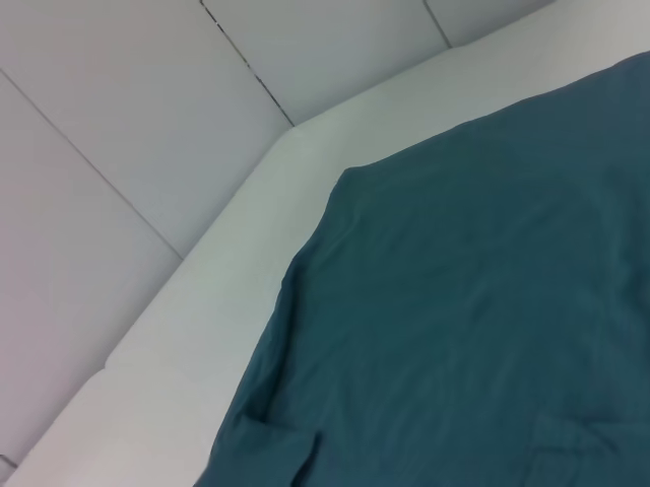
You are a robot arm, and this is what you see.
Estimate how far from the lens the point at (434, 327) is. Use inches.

Roughly 18.1 inches

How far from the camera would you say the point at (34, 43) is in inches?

Roughly 34.7 inches

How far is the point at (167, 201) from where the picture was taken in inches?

Roughly 39.7 inches

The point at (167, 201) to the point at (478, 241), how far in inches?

Roughly 25.1 inches

